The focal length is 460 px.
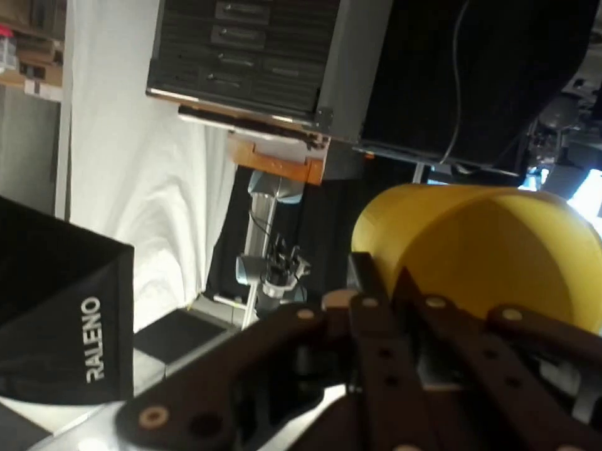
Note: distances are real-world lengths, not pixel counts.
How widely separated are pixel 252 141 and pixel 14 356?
129.2 centimetres

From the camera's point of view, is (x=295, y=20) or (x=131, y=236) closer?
(x=295, y=20)

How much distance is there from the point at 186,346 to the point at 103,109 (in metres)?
2.977

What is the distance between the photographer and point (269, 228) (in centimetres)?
214.4

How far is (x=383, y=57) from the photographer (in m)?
1.706

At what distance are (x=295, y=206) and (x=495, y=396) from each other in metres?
2.534

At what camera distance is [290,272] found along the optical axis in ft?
5.045

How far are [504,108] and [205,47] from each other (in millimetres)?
1028

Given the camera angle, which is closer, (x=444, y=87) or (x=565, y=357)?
(x=565, y=357)

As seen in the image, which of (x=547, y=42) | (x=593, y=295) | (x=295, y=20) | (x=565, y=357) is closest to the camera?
(x=565, y=357)

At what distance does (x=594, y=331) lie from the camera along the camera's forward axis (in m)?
0.160

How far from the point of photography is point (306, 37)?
1.392m

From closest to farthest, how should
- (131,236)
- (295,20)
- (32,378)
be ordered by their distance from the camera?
(32,378)
(295,20)
(131,236)

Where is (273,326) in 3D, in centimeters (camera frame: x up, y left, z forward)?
(-2.5, 0.7, 11.4)

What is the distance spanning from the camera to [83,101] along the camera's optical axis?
1.685 meters

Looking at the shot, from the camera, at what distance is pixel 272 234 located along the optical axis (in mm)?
2120

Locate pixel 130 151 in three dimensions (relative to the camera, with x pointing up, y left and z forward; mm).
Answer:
(321, 743, 1984)

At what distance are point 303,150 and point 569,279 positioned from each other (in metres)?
1.722

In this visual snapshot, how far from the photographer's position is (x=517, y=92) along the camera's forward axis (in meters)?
1.572

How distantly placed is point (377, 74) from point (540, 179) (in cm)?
307.6

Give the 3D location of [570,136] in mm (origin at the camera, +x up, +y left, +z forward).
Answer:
(708, -2146, 3732)

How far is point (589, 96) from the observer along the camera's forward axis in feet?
11.856
